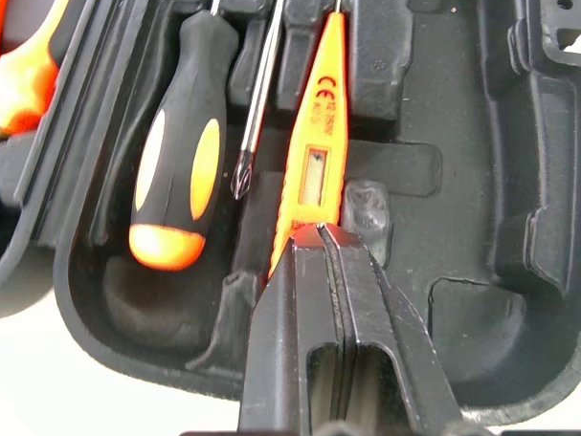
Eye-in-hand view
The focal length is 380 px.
How far away from the viewer does the point at (40, 168) sit? Give it in mm.
Answer:
104 millimetres
Find the distance between the point at (168, 85) and the camera. Give it in mm.
Answer:
119 millimetres
How far away from the viewer does the point at (391, 167) sit? Give it in mm.
Answer:
124 millimetres
